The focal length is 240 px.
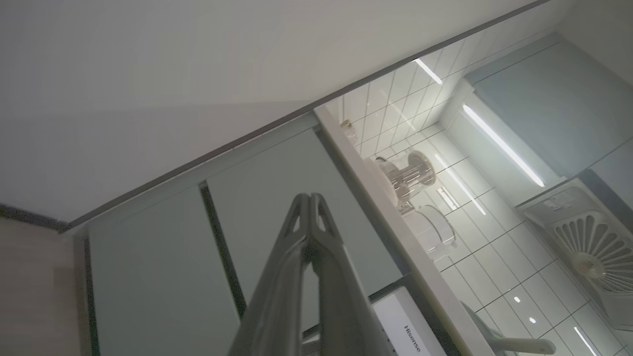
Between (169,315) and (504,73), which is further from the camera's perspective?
(504,73)

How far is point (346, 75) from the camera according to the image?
0.760 metres

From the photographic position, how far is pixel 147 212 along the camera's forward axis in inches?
28.24

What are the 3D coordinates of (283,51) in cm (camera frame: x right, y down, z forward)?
(-8.1, -29.8, 60.4)

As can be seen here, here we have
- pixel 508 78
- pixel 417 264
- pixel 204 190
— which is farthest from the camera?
pixel 508 78

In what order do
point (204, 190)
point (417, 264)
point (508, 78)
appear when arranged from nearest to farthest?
point (417, 264) → point (204, 190) → point (508, 78)

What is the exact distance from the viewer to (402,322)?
0.540m

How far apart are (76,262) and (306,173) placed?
2.355 ft

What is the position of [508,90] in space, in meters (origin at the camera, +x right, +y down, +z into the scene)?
(0.826, -0.342, 1.008)

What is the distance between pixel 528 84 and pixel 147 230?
5.074 feet

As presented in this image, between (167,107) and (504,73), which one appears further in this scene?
(504,73)

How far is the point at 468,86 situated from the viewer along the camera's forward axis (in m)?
1.067

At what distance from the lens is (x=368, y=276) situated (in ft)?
1.866

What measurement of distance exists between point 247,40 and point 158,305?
0.678m

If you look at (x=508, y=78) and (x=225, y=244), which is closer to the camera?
(x=225, y=244)

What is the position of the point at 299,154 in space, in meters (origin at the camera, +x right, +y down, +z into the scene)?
(-0.047, -0.051, 0.742)

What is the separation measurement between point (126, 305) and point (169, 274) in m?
0.129

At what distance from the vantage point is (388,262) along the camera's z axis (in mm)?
579

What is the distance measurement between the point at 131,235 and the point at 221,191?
291 millimetres

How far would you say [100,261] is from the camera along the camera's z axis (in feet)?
2.180

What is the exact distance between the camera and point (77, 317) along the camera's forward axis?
23.56 inches

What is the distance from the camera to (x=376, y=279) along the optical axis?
0.565 meters

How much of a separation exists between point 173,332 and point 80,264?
0.378m
